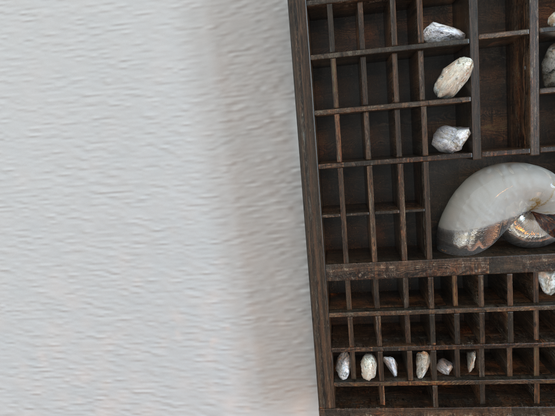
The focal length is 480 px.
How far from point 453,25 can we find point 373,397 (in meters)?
0.33

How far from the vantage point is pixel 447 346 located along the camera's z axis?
1.30ft

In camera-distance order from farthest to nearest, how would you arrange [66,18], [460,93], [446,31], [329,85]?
1. [66,18]
2. [329,85]
3. [460,93]
4. [446,31]

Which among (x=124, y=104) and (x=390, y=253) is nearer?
(x=390, y=253)

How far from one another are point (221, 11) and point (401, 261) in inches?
11.1

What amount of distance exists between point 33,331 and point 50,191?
15cm

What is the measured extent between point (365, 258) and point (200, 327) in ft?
0.62

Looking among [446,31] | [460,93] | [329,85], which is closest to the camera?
[446,31]

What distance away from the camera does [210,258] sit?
0.48 metres

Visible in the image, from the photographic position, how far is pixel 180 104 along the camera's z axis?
1.53 feet

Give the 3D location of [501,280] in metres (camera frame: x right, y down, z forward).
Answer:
(0.18, 0.06, 0.40)

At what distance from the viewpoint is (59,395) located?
0.51 metres

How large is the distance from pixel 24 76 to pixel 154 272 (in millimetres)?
237

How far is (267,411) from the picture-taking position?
49cm

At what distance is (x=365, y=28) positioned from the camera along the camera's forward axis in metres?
0.42

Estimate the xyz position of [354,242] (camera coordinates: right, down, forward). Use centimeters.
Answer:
(7, 4, 45)

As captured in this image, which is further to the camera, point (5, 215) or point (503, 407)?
point (5, 215)

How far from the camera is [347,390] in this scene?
17.5 inches

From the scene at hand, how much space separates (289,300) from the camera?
473 mm

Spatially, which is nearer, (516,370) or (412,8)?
(412,8)

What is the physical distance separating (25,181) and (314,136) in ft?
1.02

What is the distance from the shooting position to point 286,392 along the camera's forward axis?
1.58ft

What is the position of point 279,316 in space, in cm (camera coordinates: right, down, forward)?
(0, 11, 48)
